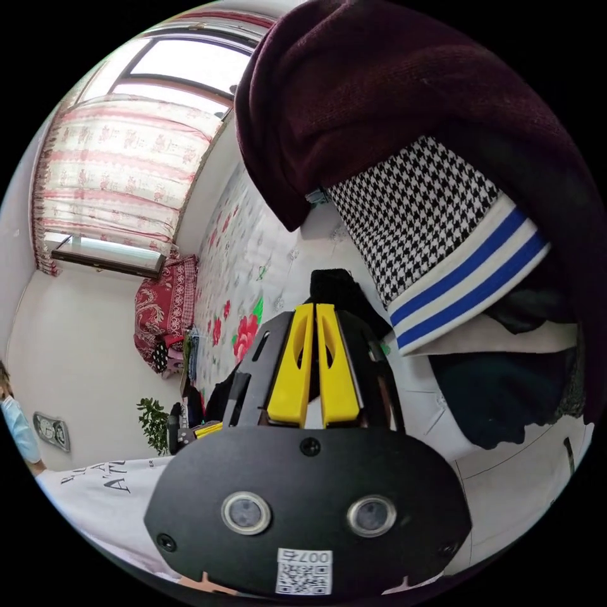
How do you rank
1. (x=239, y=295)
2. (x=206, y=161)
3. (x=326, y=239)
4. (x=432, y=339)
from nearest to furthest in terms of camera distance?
(x=432, y=339)
(x=326, y=239)
(x=239, y=295)
(x=206, y=161)

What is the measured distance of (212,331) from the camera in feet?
2.935

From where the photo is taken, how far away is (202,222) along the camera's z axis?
1.683m

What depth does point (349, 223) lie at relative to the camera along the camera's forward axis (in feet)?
0.803

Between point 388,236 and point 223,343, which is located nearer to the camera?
point 388,236

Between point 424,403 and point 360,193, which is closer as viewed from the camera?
point 424,403

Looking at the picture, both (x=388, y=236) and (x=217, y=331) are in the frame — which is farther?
(x=217, y=331)

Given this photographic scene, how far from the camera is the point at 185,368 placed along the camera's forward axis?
1.203m

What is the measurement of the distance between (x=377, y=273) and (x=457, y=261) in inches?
3.50

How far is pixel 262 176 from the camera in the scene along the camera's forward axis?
0.973ft

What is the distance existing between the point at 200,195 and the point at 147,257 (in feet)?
3.069

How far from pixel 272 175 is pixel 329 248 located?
19.2 centimetres

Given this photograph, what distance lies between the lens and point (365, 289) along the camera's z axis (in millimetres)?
248

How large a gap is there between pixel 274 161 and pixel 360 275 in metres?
0.274

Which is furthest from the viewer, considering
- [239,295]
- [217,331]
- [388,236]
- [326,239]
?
[217,331]

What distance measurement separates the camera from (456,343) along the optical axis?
0.138 metres

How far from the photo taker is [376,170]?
0.162 metres

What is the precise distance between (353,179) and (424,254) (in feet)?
0.474

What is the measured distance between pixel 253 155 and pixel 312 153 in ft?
0.488

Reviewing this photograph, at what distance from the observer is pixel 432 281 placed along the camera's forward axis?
13.8 cm

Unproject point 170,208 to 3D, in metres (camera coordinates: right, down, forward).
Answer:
(-1.404, -1.070, 1.407)

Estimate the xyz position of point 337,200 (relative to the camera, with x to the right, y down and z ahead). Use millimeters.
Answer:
(56, -172, 251)

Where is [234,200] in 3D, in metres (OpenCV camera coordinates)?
(-0.516, -0.825, 1.152)
